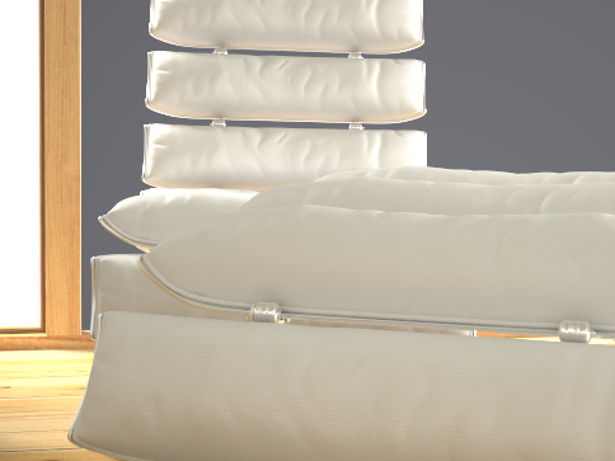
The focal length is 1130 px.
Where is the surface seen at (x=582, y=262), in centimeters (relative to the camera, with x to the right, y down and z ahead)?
(23, 3, 92)

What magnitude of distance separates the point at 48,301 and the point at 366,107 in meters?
0.93

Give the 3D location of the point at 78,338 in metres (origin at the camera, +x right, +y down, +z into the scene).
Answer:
(-0.54, 0.26, 2.74)

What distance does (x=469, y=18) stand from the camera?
2909 mm

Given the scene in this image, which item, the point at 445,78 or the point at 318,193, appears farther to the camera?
the point at 445,78

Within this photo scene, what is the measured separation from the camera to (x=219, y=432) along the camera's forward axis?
3.02 ft

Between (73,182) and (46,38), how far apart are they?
1.10 feet

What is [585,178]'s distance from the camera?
125 centimetres

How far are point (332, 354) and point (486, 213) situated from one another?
29cm

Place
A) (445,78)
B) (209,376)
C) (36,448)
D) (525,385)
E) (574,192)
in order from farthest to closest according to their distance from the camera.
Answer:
(445,78) > (36,448) > (574,192) > (209,376) > (525,385)

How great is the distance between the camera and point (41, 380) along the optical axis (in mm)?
2329

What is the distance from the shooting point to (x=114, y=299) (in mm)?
1648

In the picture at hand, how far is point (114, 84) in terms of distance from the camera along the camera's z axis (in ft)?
9.01

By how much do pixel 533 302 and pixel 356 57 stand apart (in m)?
1.52

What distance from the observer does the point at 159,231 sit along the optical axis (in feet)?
5.70

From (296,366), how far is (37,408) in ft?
4.14

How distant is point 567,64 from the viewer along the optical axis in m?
2.97

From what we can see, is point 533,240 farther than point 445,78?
No

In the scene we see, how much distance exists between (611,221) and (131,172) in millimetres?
1948

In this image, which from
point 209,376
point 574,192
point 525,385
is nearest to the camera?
point 525,385

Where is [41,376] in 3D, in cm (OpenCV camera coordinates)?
(-54, 30, 237)

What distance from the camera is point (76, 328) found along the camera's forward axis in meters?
2.74

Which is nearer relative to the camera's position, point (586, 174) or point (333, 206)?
point (333, 206)
